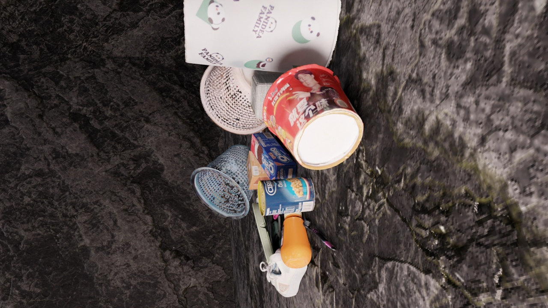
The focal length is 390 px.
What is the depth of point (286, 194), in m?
0.79
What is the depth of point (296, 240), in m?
0.85
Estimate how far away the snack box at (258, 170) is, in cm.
123.5
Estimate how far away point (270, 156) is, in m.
1.01
